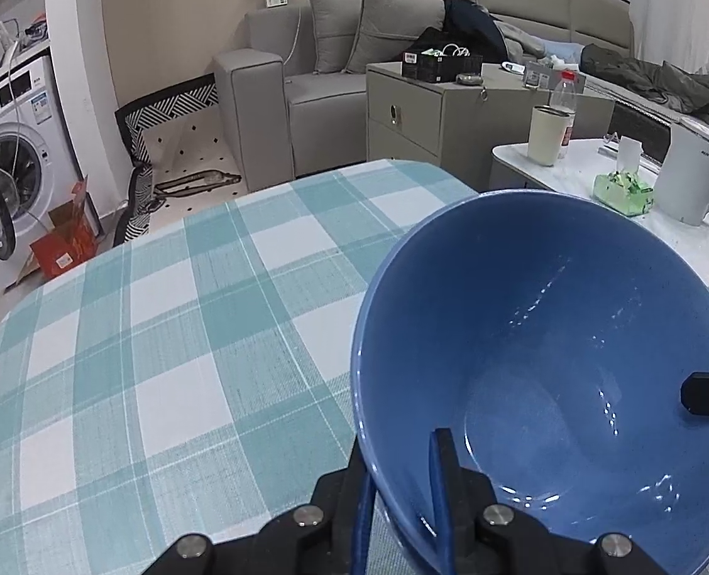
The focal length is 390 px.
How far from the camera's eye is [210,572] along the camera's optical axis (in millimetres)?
59

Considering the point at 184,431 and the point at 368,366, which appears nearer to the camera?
the point at 368,366

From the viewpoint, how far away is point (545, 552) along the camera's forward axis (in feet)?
0.181

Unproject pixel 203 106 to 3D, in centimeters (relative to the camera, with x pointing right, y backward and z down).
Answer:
(-80.8, -176.7, -96.7)

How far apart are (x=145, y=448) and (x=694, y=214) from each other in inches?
40.62

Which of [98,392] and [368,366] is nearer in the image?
[368,366]

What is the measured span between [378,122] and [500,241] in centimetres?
111.0

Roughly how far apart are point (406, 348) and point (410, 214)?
325 mm

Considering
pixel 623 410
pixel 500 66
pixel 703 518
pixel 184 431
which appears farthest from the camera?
pixel 500 66

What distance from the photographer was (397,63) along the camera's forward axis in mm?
1060

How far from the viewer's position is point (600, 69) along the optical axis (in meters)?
1.540

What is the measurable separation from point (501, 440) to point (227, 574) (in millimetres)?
141

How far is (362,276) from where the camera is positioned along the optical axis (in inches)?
14.46

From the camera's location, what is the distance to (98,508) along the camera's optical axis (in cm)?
20.4

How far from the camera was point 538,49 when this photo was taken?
1.421 m

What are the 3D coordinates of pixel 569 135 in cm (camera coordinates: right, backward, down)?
(49.9, -77.9, -39.0)

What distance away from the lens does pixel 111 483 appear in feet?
0.719

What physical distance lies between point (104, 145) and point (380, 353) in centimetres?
163.9

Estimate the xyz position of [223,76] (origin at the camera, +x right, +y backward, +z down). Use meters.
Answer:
(-0.525, -1.278, -0.829)

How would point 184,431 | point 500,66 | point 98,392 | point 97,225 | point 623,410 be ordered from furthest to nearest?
point 97,225
point 500,66
point 98,392
point 184,431
point 623,410

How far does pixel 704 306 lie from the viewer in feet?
0.405

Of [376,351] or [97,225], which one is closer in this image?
[376,351]

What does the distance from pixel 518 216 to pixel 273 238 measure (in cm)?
31.2
